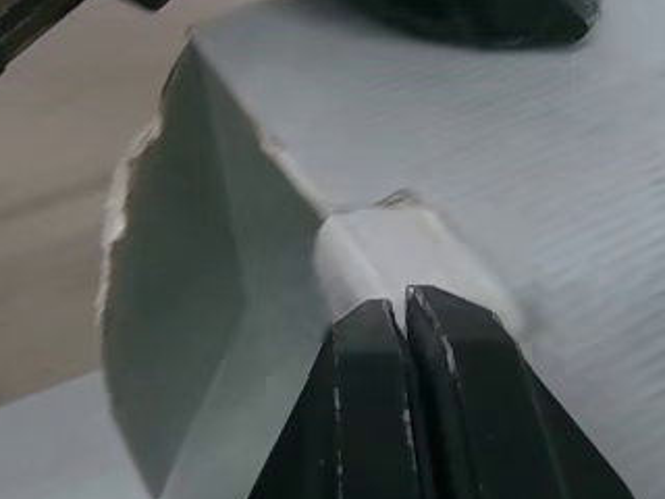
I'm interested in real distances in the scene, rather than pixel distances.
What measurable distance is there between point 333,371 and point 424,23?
0.084 metres

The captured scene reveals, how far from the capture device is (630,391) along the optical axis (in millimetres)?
100

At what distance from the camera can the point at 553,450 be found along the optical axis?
6.8 centimetres

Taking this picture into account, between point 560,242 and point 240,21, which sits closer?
point 560,242

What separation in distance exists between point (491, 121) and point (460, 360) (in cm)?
6.4

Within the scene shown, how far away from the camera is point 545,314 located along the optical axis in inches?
4.17

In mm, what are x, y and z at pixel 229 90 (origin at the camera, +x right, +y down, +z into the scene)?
(-17, -27, 137)

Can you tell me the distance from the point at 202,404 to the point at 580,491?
4.19 inches

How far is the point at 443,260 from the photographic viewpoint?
112 mm

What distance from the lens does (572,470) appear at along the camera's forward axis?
0.067m

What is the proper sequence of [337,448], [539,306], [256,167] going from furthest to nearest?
[256,167], [539,306], [337,448]

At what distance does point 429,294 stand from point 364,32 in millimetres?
67

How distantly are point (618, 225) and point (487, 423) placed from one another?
0.188 ft

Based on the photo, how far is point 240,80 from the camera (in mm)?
138

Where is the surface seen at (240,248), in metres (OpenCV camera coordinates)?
(-0.017, 0.000, 0.150)

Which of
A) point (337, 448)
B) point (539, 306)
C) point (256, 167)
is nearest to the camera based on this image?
point (337, 448)

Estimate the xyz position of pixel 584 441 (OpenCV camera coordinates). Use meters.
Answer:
(0.022, 0.017, 0.071)

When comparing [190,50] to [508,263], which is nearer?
[508,263]

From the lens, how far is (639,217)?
0.117 meters

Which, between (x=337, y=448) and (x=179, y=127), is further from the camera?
(x=179, y=127)

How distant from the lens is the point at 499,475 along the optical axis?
6.5 centimetres

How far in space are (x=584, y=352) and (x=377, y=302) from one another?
0.093ft

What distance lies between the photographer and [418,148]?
0.420 ft
